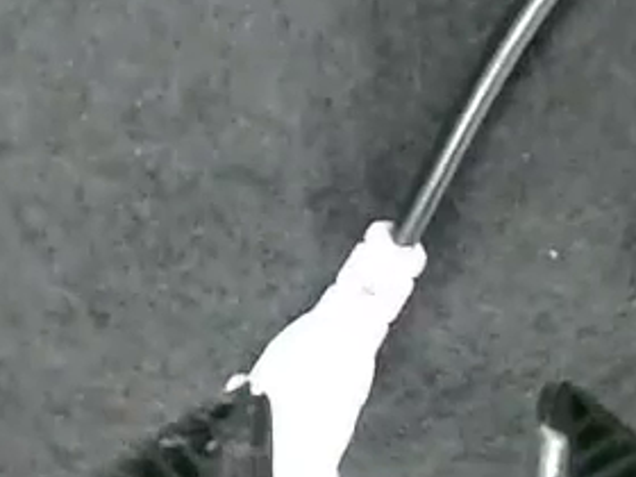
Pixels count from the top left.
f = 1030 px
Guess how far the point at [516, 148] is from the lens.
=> 13.3 centimetres
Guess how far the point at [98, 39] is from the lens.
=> 12.9 centimetres
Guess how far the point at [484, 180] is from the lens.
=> 13.6 centimetres
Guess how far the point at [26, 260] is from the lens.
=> 14.6 centimetres
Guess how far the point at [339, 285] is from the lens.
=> 14.3 centimetres
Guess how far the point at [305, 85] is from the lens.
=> 13.0 centimetres
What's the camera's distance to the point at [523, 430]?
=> 15.6 centimetres
